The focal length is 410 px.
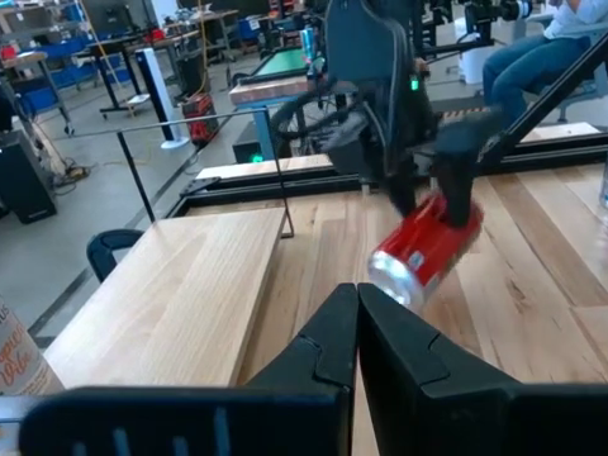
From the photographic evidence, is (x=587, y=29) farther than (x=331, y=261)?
Yes

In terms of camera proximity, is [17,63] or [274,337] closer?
[274,337]

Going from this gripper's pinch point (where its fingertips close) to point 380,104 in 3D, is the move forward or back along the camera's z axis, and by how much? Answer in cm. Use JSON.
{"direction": "forward", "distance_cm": 21.2}

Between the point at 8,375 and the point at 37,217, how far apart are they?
141.11 inches

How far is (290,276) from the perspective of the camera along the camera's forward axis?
503mm

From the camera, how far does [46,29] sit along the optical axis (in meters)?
4.203

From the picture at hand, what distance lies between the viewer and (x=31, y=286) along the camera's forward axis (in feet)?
7.483

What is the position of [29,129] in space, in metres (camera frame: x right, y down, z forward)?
(-2.477, -0.888, 3.796)

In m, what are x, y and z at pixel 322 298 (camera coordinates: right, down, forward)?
(0.021, 0.078, 0.455)

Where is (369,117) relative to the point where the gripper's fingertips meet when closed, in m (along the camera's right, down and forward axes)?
(0.038, -0.110, 0.222)

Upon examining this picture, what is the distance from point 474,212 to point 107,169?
4.130m

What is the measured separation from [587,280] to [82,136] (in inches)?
215.34

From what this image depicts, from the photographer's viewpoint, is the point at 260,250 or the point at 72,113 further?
the point at 72,113

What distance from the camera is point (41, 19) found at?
4250 millimetres

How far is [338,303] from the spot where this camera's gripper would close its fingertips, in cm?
2.0

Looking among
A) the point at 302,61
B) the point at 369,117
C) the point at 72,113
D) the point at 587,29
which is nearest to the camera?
the point at 369,117

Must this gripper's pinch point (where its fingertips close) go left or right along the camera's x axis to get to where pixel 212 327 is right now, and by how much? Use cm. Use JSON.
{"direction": "left", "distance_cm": 9.9}

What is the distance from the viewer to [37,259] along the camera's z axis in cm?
256.8

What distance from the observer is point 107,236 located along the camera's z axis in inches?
23.17

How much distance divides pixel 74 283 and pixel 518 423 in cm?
252.4

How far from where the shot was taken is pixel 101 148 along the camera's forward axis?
450.3 centimetres

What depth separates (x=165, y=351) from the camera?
1.195ft

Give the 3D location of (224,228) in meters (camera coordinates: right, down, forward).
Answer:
(-0.103, 0.001, 0.547)

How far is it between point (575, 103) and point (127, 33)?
13.813 feet

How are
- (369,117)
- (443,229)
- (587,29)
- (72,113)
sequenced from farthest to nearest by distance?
(72,113) → (587,29) → (443,229) → (369,117)

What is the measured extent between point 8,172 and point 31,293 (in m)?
1.541

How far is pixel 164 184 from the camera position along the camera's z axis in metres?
3.243
